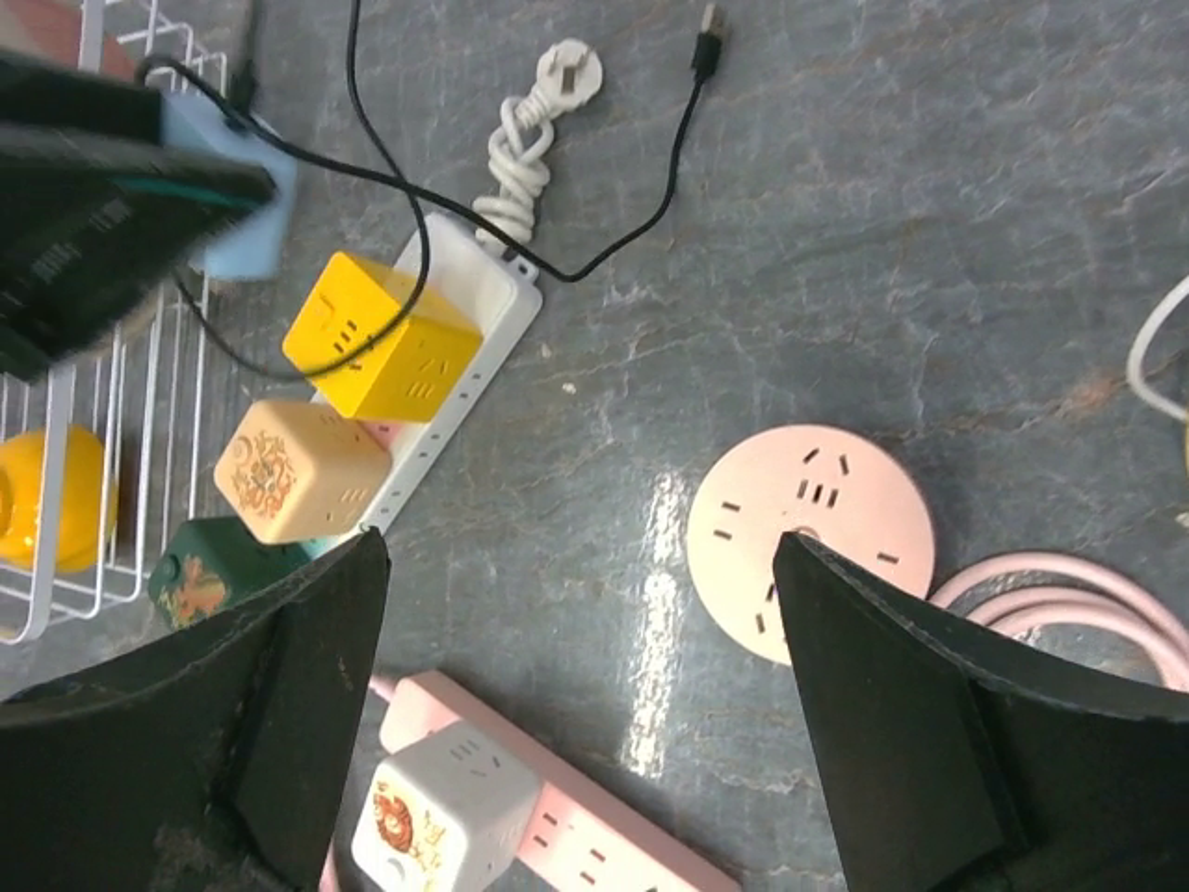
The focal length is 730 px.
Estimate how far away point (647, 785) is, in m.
0.35
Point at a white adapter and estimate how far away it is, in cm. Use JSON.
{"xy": [452, 800], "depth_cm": 30.5}
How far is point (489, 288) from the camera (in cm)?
37.1
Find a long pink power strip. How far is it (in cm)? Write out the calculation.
Position in the image: (587, 844)
Endpoints: (518, 857), (578, 772)
Apparent size = sqrt((578 - 518)^2 + (857 - 772)^2) = 104 px
Actual size ≈ 4.9 cm
Distance = focal length * actual size / apparent size = 730 * 4.9 / 104 = 34.4 cm
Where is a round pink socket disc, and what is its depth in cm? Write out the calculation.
Position in the image: (820, 482)
Endpoints: (695, 586), (910, 482)
Apparent size = sqrt((910 - 695)^2 + (586 - 482)^2) = 239 px
Actual size ≈ 9.9 cm
Distance = focal length * actual size / apparent size = 730 * 9.9 / 239 = 30.2 cm
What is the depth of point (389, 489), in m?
0.40
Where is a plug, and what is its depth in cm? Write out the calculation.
Position in the image: (567, 69)
Endpoints: (540, 92), (597, 57)
Apparent size = sqrt((597 - 540)^2 + (92 - 57)^2) = 67 px
Actual size ≈ 3.5 cm
Distance = focal length * actual size / apparent size = 730 * 3.5 / 67 = 38.1 cm
